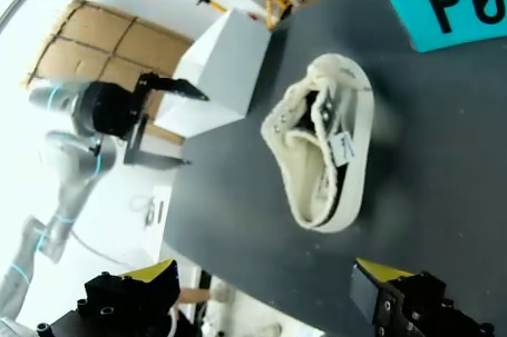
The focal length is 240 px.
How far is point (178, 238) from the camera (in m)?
0.66
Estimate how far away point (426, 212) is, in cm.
20.6
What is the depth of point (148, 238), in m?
1.36
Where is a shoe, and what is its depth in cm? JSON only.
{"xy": [339, 126], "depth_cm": 25.6}
